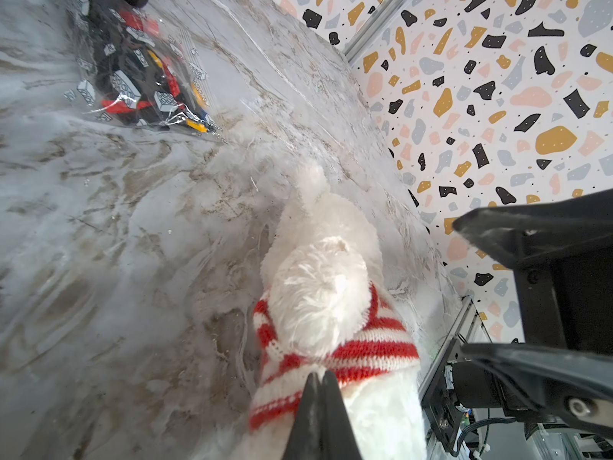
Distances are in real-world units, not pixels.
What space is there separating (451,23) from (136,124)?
75.5 centimetres

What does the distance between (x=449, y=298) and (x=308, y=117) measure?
0.47 metres

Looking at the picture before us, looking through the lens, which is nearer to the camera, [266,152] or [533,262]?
[533,262]

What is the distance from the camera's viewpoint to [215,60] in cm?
34.0

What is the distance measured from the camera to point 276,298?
109mm

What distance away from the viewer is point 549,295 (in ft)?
0.42

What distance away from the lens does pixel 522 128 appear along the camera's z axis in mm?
575

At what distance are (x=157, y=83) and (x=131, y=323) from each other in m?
0.18

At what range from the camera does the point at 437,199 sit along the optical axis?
69.4 cm

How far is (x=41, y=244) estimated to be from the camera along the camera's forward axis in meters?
0.16

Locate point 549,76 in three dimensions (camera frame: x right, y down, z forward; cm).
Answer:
(52.5, -30.9, 54.3)

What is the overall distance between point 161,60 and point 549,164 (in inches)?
29.04

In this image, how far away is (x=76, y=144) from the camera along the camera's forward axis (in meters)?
0.20

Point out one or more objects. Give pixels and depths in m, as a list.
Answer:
- red-and-white striped jumper [359,351]: 0.108 m

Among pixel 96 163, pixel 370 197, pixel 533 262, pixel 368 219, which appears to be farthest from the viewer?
pixel 370 197

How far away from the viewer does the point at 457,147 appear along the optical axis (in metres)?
0.65

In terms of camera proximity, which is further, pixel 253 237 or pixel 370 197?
pixel 370 197

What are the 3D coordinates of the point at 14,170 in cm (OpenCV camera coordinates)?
(-17.6, -3.3, 16.8)
